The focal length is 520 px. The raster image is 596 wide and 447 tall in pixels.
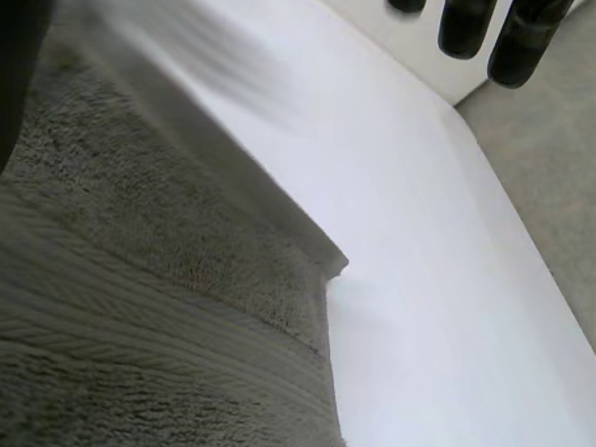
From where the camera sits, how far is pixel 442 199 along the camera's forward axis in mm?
518

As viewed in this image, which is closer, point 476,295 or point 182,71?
point 182,71

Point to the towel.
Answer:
(152,325)

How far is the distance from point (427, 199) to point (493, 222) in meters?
0.163

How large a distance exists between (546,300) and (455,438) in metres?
0.345

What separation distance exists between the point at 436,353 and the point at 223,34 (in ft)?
0.874

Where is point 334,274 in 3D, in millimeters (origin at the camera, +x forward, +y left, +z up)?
(289, -20, -28)

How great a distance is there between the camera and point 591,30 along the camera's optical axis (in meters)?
0.723

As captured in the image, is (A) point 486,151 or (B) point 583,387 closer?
(B) point 583,387

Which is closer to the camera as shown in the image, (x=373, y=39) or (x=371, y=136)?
(x=371, y=136)

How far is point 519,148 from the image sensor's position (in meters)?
0.754

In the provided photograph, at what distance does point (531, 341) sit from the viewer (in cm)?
46.4

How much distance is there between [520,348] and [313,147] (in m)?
0.249

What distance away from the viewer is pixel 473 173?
2.220ft

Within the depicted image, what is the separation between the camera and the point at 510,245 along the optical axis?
59.7 centimetres

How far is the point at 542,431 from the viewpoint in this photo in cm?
37.6

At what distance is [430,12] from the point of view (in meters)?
0.709

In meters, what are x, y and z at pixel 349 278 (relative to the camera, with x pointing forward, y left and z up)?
(0.307, -0.030, -0.032)
